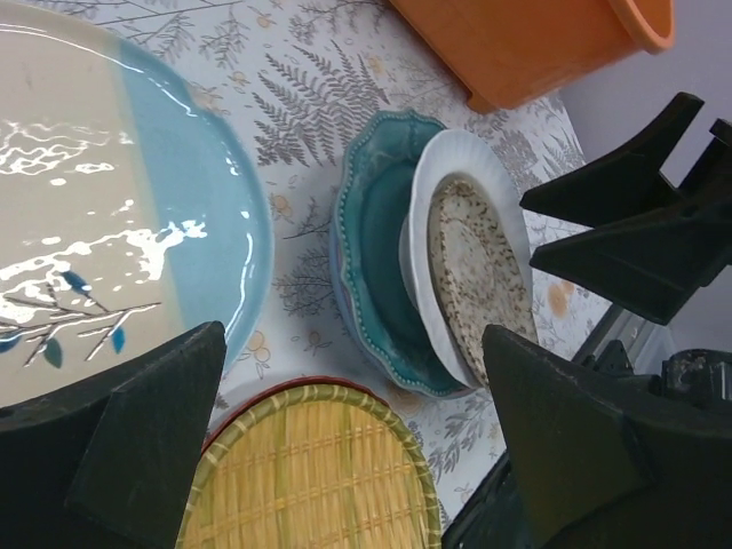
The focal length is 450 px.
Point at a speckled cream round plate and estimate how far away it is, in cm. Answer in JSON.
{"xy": [476, 273], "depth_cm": 33.4}
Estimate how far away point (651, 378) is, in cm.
47.3
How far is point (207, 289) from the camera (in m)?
0.240
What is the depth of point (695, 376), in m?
0.424
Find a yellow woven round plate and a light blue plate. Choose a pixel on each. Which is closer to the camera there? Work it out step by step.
Yellow woven round plate: at (318, 468), depth ≈ 26.6 cm
Light blue plate: at (372, 203), depth ≈ 29.7 cm
Depths: 26.6 < 29.7
Answer: yellow woven round plate
